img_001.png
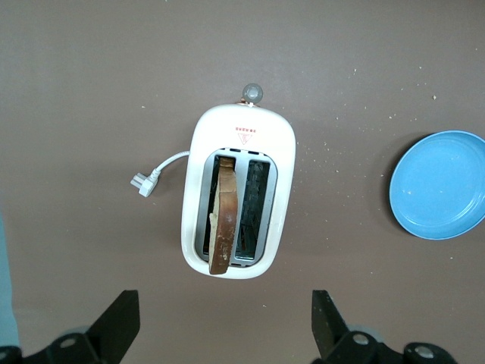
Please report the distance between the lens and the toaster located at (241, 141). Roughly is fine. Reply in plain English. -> The photo places the toaster located at (241, 141) at a depth of 342 millimeters.
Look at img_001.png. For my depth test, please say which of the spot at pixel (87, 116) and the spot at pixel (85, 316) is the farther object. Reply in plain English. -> Of the pair the spot at pixel (87, 116) and the spot at pixel (85, 316), the one farther out is the spot at pixel (85, 316).
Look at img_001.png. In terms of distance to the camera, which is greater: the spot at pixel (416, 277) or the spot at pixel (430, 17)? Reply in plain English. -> Comparing the spot at pixel (430, 17) and the spot at pixel (416, 277), the more distant object is the spot at pixel (416, 277).
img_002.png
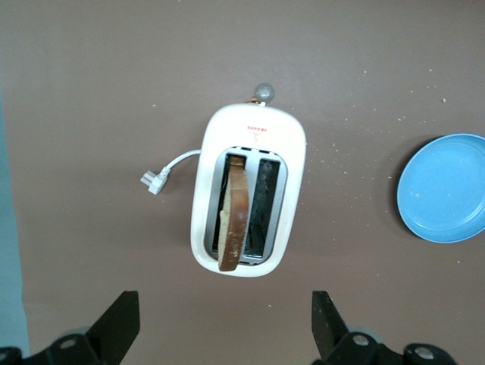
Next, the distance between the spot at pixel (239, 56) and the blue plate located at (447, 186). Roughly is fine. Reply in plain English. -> The 3D distance between the spot at pixel (239, 56) and the blue plate located at (447, 186) comes to 435 millimeters.
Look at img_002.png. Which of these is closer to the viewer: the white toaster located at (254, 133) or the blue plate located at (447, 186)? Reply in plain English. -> The white toaster located at (254, 133) and the blue plate located at (447, 186) differ in depth, and the closer of them is the white toaster.
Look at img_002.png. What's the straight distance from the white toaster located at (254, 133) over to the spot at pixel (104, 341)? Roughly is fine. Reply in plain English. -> The direct distance between the white toaster located at (254, 133) and the spot at pixel (104, 341) works out to 268 millimeters.
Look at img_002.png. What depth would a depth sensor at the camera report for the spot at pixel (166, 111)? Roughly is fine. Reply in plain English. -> Seen from the camera, the spot at pixel (166, 111) lies at a depth of 492 millimeters.
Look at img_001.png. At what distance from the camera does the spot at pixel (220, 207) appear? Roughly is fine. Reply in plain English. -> Looking through the camera, the spot at pixel (220, 207) is about 288 millimeters away.
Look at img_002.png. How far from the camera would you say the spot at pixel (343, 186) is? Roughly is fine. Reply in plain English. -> The estimated depth of the spot at pixel (343, 186) from the camera is 530 millimeters.
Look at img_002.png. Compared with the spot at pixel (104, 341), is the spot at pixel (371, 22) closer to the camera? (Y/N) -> N.
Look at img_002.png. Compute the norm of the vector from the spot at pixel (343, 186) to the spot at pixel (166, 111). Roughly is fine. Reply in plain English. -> distance from the spot at pixel (343, 186) to the spot at pixel (166, 111) is roughly 337 millimeters
